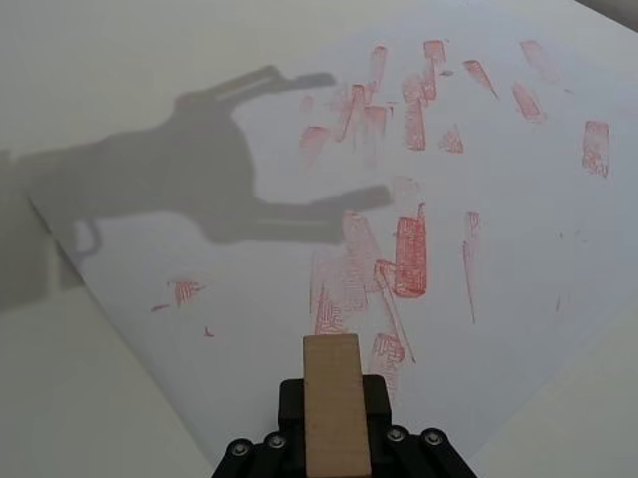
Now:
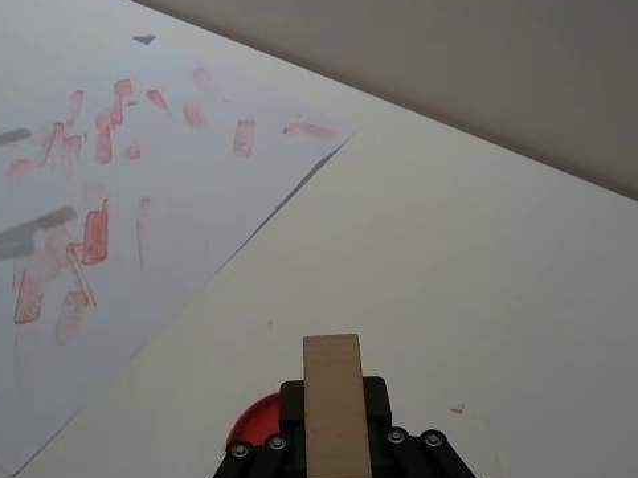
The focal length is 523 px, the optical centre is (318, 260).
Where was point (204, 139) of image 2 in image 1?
[543, 141]
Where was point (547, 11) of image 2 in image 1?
out of view
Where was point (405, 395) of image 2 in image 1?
out of view
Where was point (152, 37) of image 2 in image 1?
out of view
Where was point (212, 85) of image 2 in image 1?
[549, 65]
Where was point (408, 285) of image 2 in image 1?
out of view
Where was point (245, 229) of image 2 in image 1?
[609, 289]
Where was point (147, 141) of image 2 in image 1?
[469, 129]
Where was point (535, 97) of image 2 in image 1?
out of view
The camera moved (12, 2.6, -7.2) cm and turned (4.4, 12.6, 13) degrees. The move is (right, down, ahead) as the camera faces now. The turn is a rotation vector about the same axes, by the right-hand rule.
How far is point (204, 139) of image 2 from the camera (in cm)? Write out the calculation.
In image 1: (543, 141)
Lens distortion: small
With the camera's turn undone = (543, 141) rotated by (-4.4, -12.6, -13) degrees = (390, 157)
Parallax in x = 390 - 204 = 186 px
Pixels from centre = 390 - 318 = 72 px
Depth = (focal length * move right - pixels from centre * move ahead) / parallax = (523 * 12 - 72 * (-7.2)) / 186 = (6276 - (-518.4)) / 186 = 6794.4 / 186 = 36.5 cm
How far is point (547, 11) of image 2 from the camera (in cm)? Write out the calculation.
In image 1: out of view, so can't triangulate
Depth by eye ~ 32.4 cm
